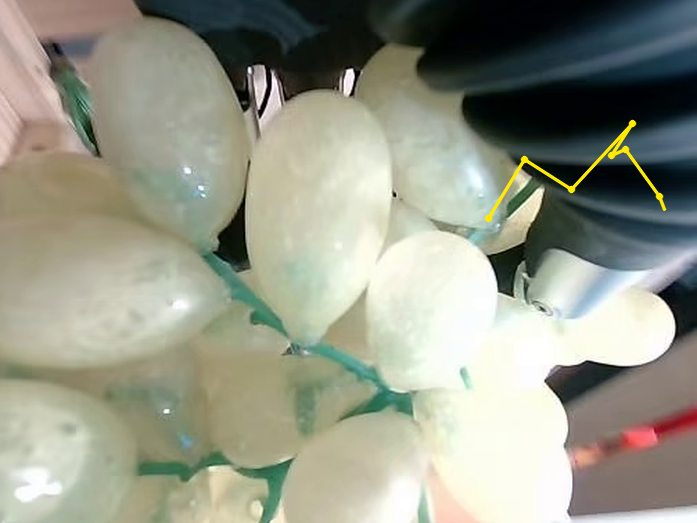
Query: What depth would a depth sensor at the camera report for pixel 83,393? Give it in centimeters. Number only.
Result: 7.3
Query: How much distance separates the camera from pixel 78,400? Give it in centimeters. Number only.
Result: 7.1
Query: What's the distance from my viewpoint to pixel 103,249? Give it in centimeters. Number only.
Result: 7.2
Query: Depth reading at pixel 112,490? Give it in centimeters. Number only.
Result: 6.9
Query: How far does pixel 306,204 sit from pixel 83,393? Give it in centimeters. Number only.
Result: 5.0
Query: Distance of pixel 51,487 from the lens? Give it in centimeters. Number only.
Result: 6.1
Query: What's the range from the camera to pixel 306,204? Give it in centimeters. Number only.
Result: 7.6
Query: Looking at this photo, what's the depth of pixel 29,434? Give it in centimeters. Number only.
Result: 6.2
